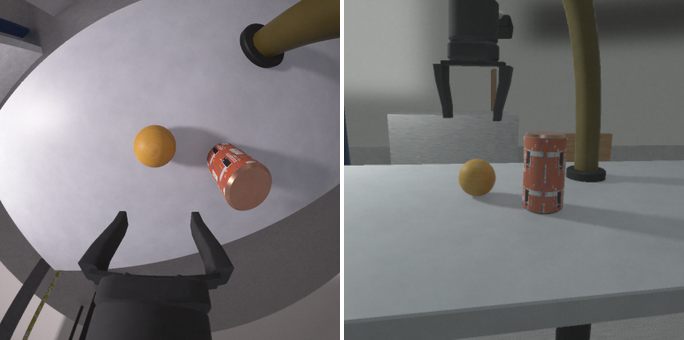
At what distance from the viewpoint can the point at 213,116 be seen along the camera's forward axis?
0.266m

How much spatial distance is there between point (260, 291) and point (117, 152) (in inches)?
100.56

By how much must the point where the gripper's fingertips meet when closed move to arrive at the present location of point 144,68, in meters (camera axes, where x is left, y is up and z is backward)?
(0.029, 0.225, -0.065)

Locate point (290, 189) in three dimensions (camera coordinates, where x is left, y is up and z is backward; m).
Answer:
(-0.288, -0.046, -0.316)

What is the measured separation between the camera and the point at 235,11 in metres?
0.186

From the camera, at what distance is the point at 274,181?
30.9 cm

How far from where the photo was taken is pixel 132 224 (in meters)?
0.350

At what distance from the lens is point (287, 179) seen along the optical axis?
0.307m

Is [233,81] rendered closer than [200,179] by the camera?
Yes

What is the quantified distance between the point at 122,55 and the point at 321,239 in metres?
2.410

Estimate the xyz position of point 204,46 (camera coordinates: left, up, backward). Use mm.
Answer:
(-62, 212, -220)

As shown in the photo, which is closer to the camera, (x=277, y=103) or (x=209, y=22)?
(x=209, y=22)

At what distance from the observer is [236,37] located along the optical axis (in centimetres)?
20.9

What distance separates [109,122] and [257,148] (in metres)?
0.282

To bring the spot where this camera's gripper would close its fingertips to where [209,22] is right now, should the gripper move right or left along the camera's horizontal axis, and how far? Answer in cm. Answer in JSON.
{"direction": "right", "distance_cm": 8.5}

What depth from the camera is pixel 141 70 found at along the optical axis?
0.779 feet

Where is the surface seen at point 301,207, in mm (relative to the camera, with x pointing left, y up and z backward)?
(-359, -101, -336)

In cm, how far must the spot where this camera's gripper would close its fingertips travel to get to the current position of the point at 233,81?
25.3

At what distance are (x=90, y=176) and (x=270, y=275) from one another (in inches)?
86.02

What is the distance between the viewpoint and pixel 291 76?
0.746 ft

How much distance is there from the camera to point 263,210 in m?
0.336

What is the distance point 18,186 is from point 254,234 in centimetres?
146.7

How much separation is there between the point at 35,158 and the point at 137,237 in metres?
0.315
